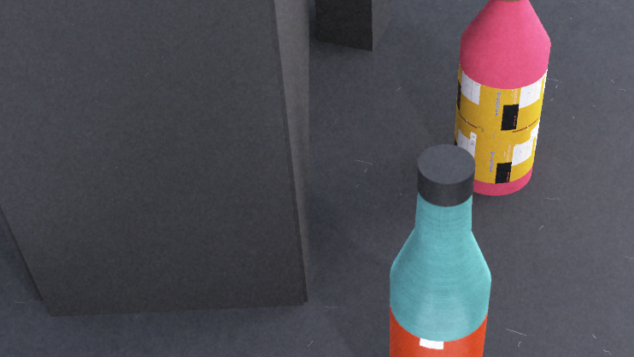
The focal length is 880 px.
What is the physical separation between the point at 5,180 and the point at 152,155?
0.337ft

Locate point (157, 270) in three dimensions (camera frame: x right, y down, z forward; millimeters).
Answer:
(-118, 68, 653)

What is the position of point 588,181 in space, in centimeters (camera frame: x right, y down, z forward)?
(23.7, 0.2, 76.0)

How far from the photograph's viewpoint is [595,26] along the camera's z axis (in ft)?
3.025

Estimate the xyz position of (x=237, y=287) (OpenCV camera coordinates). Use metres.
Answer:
(-0.060, 0.082, 0.668)

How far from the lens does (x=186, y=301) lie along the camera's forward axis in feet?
2.231

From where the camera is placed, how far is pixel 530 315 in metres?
0.664

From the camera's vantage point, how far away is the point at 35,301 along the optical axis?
0.704 meters

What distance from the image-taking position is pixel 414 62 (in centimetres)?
89.7

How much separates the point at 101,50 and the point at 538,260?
0.384m

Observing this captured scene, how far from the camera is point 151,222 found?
616 mm

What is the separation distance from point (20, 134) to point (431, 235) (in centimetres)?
27.1

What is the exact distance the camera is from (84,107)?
21.39 inches

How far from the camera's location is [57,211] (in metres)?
0.609

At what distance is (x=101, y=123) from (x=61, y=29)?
7.2cm

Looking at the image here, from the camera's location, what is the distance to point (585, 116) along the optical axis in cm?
82.0
